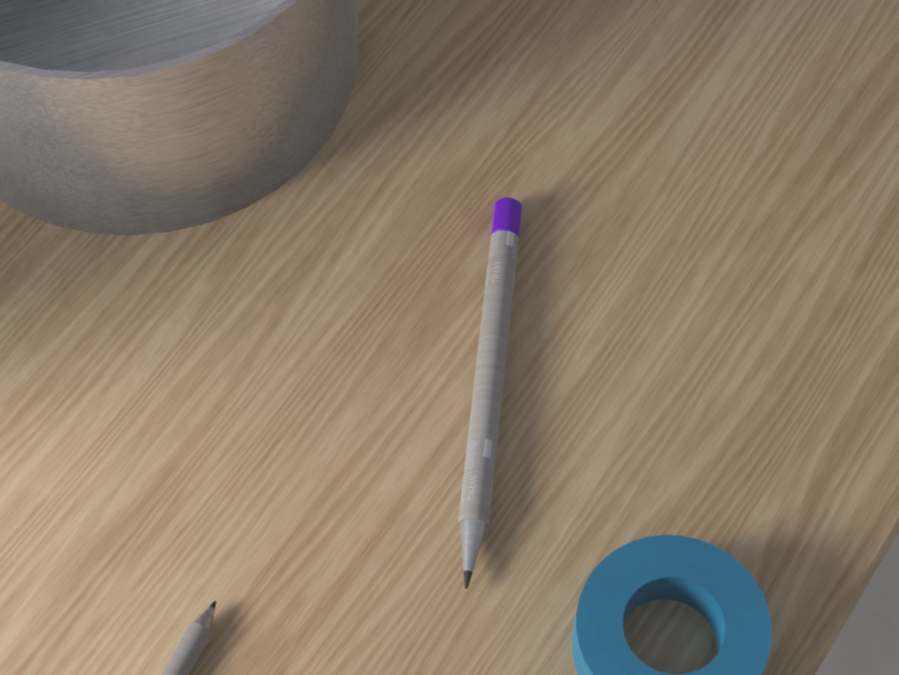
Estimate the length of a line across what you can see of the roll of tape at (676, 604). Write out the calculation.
Actual size ≈ 5.9 cm
Edges: (577, 604), (766, 604)
Apparent size = 766 − 577 = 189 px
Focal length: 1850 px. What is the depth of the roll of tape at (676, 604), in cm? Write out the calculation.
Depth = focal length × actual size ÷ apparent size = 1850 × 5.9 ÷ 189 = 57.8 cm
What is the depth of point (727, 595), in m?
0.58
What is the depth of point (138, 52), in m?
0.70
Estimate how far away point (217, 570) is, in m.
0.60
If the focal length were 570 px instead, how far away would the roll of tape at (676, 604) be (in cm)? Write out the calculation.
Depth = focal length × actual size ÷ apparent size = 570 × 5.9 ÷ 189 = 17.8 cm
